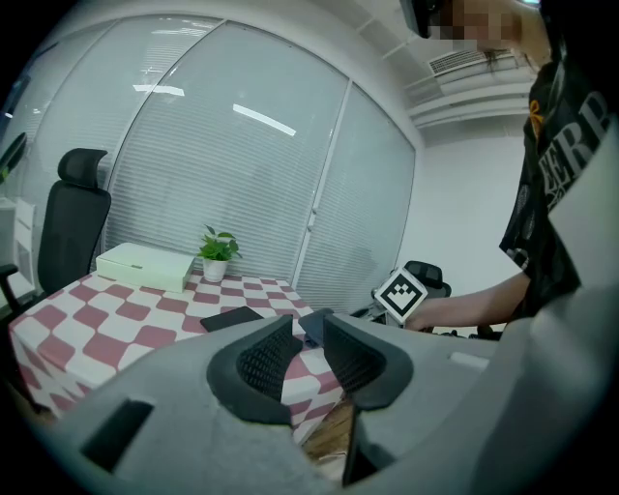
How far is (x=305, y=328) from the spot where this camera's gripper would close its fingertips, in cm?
19.5

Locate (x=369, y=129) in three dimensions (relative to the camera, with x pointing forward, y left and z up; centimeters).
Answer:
(96.9, -49.9, 97.1)

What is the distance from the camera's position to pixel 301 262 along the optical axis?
853 millimetres

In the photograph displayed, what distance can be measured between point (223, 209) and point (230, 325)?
0.537m

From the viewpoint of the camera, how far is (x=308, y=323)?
0.274m

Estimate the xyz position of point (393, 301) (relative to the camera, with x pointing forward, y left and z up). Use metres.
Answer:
(0.210, -0.135, -0.090)

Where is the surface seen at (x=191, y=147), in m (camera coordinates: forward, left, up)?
(0.493, 0.556, 0.462)

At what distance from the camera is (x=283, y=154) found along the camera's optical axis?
713mm

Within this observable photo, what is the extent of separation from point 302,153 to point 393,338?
91.4 centimetres

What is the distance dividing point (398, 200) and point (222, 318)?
1.582 metres

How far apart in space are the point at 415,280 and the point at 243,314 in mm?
422

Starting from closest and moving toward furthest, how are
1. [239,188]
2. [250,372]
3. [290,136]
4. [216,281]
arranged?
1. [250,372]
2. [216,281]
3. [239,188]
4. [290,136]

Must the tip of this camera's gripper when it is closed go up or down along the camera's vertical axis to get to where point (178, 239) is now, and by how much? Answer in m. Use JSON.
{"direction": "up", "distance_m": 0.084}

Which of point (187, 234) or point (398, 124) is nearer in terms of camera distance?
point (187, 234)

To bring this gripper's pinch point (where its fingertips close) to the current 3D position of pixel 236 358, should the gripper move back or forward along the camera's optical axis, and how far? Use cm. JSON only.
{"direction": "back", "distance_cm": 5.6}

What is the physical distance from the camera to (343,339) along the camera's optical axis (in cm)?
8.2

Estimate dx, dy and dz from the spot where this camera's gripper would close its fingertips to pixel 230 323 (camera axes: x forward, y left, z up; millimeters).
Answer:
(207, 207, -142)

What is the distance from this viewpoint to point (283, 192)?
0.756 meters

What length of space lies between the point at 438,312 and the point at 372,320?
0.116m

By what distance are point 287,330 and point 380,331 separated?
6.4cm

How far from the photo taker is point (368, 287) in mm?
1258

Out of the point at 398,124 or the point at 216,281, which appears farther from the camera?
the point at 398,124

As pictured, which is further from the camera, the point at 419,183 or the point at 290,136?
the point at 419,183

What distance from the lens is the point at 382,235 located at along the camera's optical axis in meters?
1.217

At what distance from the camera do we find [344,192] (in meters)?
0.949

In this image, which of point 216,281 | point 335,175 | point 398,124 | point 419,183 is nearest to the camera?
point 216,281

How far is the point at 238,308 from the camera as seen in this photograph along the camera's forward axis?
0.390 meters
